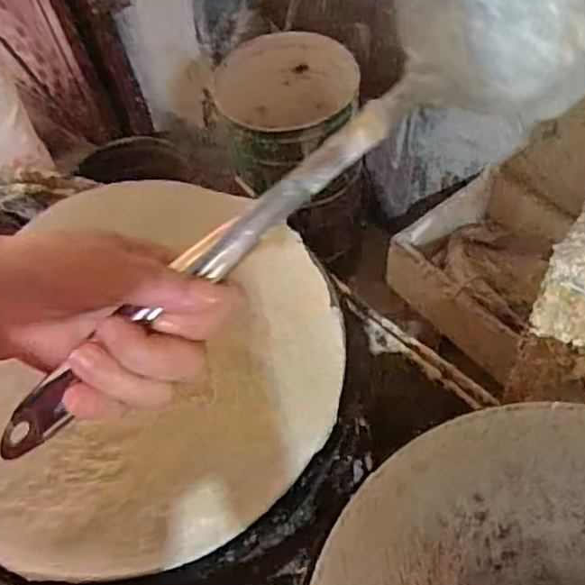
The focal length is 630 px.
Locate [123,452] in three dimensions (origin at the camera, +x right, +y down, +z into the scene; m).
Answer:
(-0.138, 0.132, 0.531)

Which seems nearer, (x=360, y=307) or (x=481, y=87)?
(x=481, y=87)

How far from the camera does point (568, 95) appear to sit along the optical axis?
1.210 m

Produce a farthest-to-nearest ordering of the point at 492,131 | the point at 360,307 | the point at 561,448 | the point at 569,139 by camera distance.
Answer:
the point at 492,131, the point at 569,139, the point at 360,307, the point at 561,448

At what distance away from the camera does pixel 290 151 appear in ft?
4.288

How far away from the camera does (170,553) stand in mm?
486

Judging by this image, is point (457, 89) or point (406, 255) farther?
point (406, 255)

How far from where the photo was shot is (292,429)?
0.522 metres

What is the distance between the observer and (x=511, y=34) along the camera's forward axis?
0.955 ft

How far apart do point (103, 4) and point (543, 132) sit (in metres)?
1.100

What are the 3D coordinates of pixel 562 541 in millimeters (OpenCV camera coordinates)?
(197, 181, 446)

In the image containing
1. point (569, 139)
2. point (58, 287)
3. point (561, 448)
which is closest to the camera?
point (58, 287)

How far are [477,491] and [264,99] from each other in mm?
1234

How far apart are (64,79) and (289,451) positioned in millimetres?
1728

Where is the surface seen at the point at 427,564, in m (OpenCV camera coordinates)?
(0.100, 0.198, 0.452)

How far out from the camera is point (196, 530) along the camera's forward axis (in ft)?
1.619

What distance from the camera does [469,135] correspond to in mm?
1502

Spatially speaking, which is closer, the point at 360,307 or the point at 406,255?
the point at 360,307

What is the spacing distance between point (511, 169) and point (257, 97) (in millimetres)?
624

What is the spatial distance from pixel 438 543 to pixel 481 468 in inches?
2.69

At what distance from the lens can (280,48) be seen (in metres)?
1.399

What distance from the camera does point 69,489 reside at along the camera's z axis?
521mm

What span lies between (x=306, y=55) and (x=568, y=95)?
562 mm
